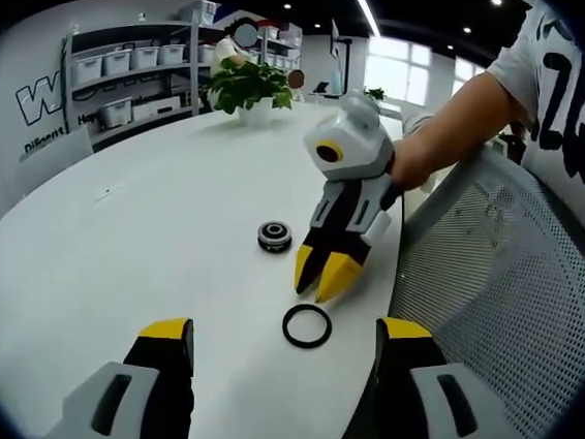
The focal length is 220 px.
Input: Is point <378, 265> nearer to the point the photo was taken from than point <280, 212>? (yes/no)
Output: yes
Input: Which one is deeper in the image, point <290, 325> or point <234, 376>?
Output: Point <290, 325> is farther.
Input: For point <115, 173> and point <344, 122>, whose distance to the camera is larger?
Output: That would be point <115, 173>.
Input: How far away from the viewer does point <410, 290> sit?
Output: Approximately 23.7 centimetres.
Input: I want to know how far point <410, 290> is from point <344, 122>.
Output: Around 21.3 centimetres.
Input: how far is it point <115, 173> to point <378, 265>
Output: Roughly 68.4 centimetres in a straight line.
